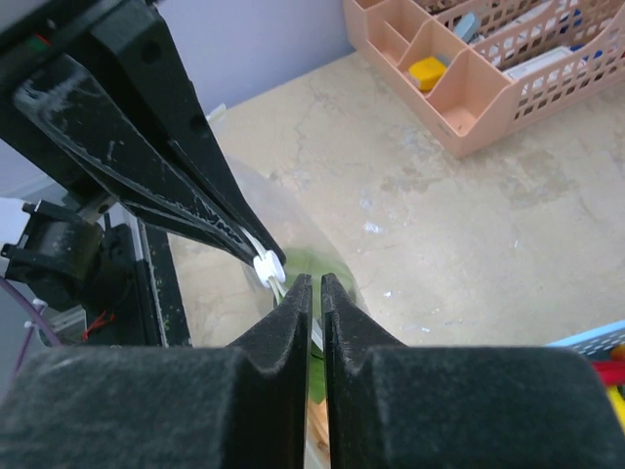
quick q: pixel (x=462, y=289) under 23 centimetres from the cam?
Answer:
no
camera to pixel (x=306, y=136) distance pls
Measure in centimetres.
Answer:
I'd estimate 56.7 centimetres.
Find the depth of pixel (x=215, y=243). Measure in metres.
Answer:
Around 0.196 metres.
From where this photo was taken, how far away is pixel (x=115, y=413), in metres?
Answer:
Somewhere near 0.031 metres.
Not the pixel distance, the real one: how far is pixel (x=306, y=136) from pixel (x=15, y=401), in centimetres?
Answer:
About 56.0 centimetres apart.
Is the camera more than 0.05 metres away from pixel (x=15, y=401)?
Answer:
no
